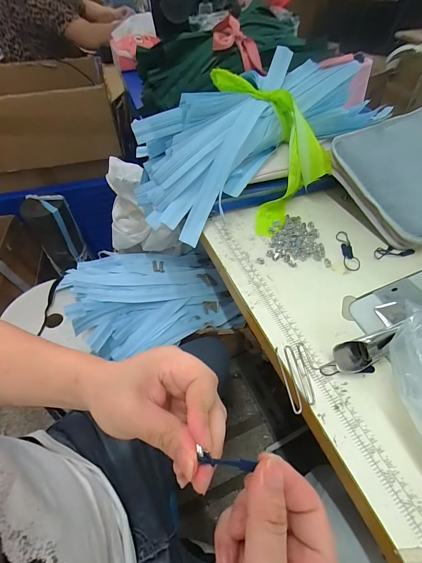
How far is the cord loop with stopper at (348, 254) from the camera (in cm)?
46.5
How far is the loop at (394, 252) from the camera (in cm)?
46.2
